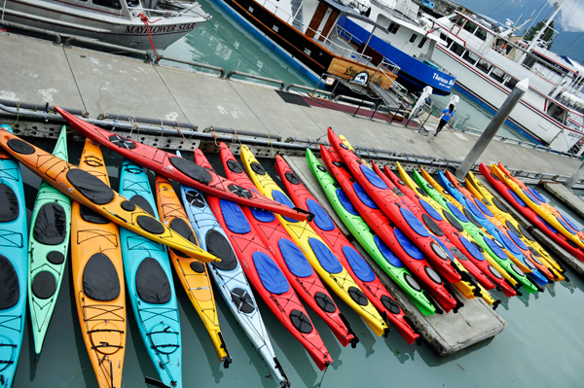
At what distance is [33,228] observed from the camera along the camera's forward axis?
468cm

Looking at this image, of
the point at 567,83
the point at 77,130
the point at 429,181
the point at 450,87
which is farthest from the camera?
the point at 567,83

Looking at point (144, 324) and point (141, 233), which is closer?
point (144, 324)

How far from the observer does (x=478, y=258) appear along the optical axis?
309 inches

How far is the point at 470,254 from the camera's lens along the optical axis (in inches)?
310

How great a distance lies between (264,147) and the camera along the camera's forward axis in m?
9.00

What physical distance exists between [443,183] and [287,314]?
7.77m

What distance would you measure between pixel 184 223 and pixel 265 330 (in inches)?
86.3

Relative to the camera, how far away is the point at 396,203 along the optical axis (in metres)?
7.77

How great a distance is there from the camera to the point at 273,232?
645cm

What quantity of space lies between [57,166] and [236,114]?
16.4 feet

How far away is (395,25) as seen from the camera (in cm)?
2178

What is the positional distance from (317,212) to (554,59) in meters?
31.3

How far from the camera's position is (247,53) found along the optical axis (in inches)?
677

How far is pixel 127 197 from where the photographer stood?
586 centimetres

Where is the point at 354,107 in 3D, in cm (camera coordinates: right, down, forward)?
(257, -355, 1409)

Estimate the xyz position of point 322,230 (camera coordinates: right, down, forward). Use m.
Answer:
(0.63, 0.76, 7.10)

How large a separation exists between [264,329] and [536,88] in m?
30.4

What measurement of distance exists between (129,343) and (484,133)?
11.0 m

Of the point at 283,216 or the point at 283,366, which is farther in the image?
the point at 283,216

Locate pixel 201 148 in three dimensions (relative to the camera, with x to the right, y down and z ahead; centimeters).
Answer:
(-215, -109, 822)

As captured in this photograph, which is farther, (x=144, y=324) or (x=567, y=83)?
(x=567, y=83)

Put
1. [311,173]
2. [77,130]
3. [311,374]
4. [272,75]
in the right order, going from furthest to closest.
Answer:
[272,75]
[311,173]
[77,130]
[311,374]
